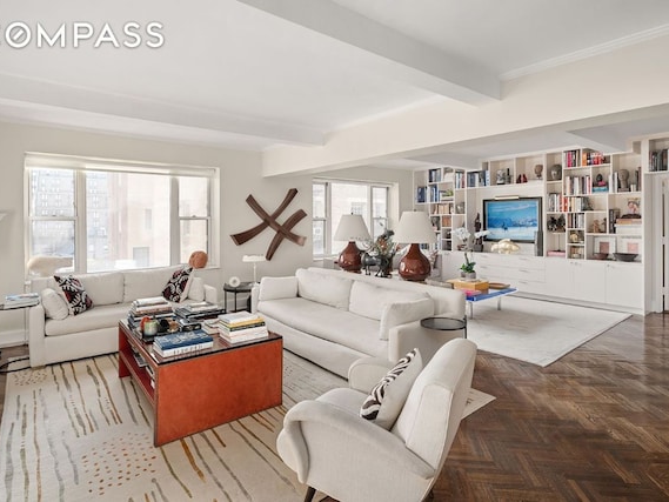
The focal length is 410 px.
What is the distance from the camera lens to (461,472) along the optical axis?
2.23 m

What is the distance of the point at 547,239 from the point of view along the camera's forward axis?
7220 millimetres

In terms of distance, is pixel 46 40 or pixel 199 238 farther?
pixel 199 238

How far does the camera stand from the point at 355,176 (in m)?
7.92

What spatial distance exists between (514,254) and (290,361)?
5.26 meters

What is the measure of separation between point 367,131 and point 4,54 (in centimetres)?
329

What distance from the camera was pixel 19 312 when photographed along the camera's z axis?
4572mm

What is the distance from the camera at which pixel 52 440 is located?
2532mm

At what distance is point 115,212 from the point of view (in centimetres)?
543

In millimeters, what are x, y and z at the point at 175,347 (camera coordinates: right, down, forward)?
(-1025, 621, 2616)

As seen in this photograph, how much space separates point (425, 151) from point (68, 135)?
164 inches

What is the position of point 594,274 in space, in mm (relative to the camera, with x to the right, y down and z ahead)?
(4008, 362, 6332)

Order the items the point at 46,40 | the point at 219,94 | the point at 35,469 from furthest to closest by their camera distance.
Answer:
1. the point at 219,94
2. the point at 46,40
3. the point at 35,469

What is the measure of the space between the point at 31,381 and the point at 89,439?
1389mm

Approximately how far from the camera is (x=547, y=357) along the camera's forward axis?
404 cm

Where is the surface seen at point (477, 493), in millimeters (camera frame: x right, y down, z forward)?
(720, 1217, 2055)

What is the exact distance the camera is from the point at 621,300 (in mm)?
6053

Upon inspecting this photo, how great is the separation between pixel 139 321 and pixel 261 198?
11.7 ft

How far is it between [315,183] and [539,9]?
5557 mm

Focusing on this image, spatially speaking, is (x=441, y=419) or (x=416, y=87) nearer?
(x=441, y=419)

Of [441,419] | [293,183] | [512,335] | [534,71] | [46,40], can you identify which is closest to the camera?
[441,419]

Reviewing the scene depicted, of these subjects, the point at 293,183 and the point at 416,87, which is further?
the point at 293,183

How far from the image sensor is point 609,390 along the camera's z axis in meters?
3.30
